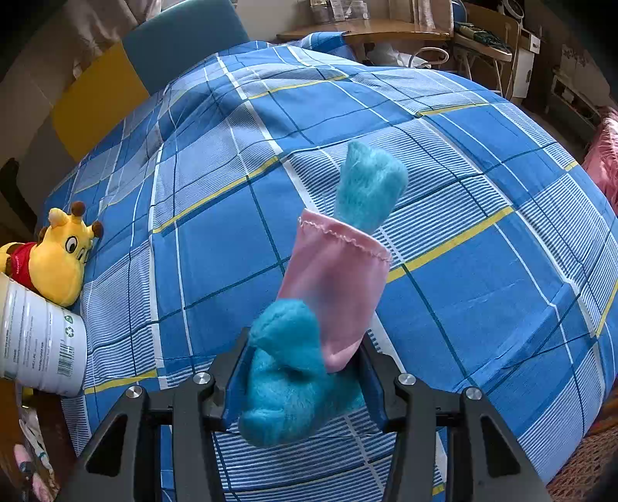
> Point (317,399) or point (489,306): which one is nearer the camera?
point (317,399)
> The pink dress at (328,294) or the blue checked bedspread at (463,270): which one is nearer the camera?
the pink dress
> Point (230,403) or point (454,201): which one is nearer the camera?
point (230,403)
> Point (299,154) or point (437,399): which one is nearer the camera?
point (437,399)
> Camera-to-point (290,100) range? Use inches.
10.5 inches
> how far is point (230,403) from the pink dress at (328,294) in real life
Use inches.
2.1 inches
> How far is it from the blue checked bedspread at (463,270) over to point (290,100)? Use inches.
11.6 inches
